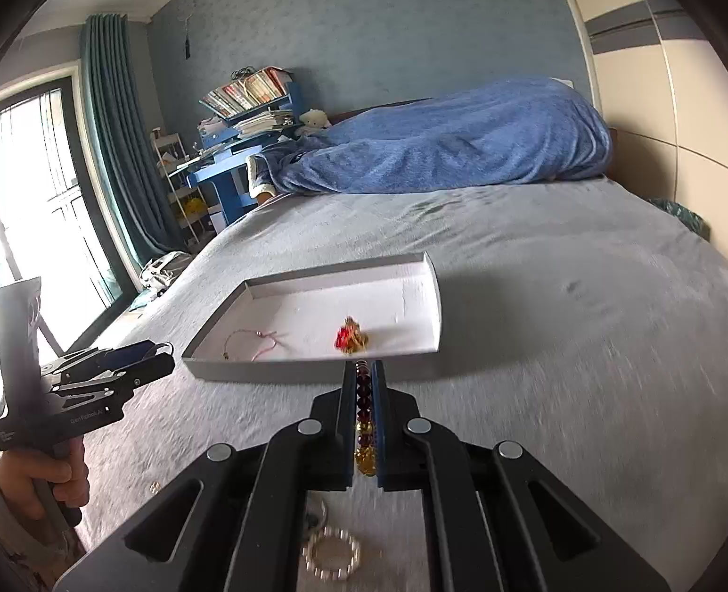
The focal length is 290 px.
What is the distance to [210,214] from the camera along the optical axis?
6.378 feet

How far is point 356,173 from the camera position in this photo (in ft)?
3.251

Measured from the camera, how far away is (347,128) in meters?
1.190

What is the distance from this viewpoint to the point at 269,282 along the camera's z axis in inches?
17.36

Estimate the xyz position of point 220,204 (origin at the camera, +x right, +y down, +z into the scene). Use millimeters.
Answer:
(-1008, -650, 1801)

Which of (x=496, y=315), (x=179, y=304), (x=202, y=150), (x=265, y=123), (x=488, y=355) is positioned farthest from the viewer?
(x=202, y=150)

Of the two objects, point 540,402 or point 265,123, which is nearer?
point 540,402

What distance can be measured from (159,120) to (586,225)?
277.4 centimetres

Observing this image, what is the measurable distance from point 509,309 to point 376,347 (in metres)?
0.159

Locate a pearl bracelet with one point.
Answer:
(331, 555)

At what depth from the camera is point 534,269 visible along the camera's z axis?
14.29 inches

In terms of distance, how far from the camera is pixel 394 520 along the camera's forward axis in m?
0.148

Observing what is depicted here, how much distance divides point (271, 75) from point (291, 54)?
24.6 centimetres

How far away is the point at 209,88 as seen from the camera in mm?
1512

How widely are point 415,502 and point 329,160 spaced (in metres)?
1.096

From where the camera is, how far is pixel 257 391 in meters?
0.278

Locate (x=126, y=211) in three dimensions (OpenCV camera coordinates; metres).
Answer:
(-1.595, -0.582, 1.404)

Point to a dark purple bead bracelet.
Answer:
(364, 402)

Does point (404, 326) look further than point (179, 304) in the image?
No
